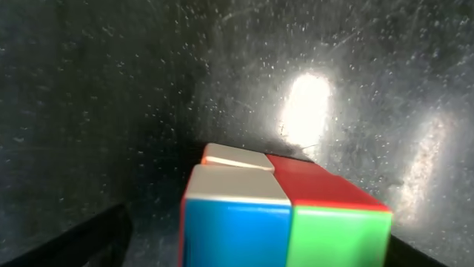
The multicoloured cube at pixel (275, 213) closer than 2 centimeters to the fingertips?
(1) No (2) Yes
(1)
